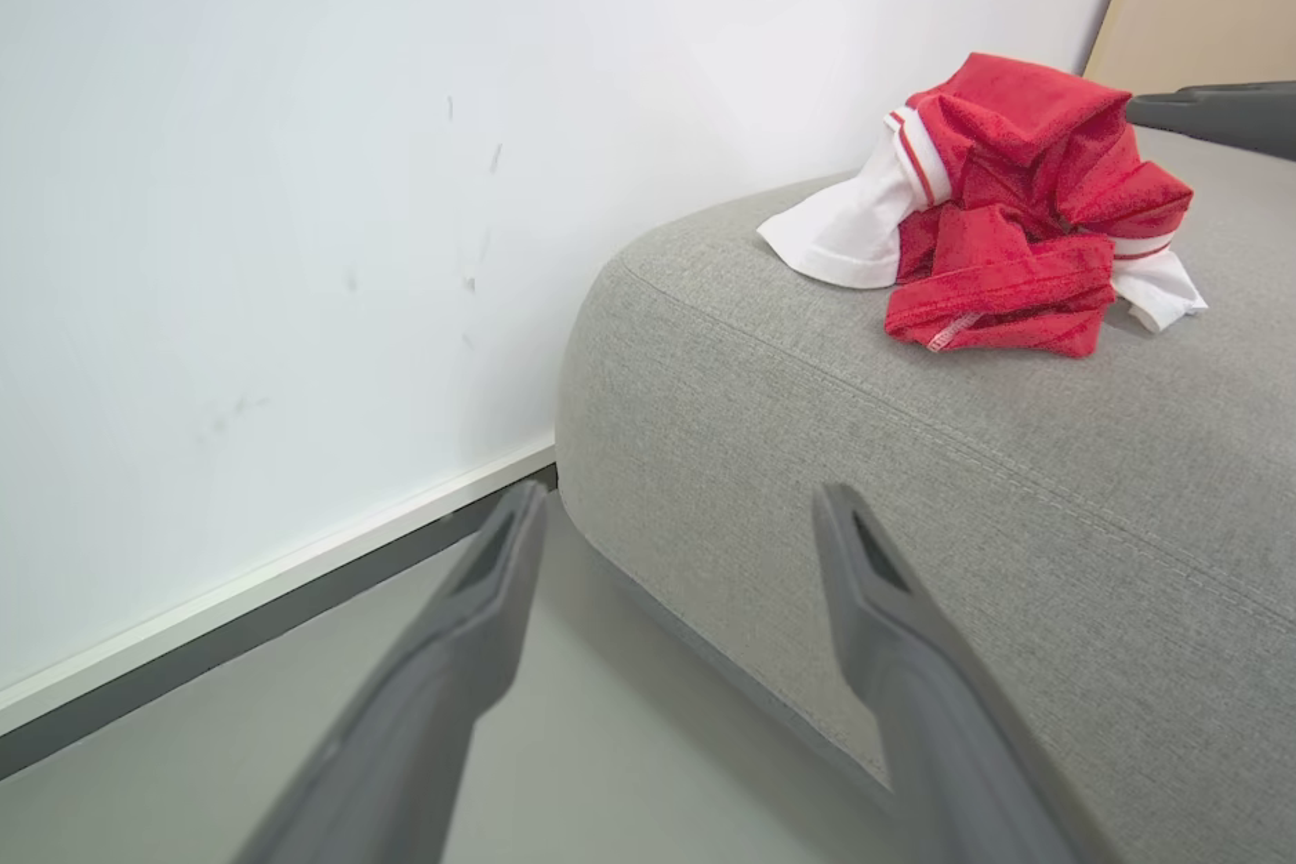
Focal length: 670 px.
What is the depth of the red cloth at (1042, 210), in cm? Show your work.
Physical size ≈ 13.8 cm
Edge pixels: (1029, 346), (1057, 72)
Size in the image = √((1057 - 1029)² + (346 - 72)²) = 275 px
Distance from the camera = focal length · physical size / size in the image = 670 · 13.8 / 275 = 33.6 cm
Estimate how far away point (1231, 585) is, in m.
0.27
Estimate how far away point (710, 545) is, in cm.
42.4
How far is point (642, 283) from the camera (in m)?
0.43
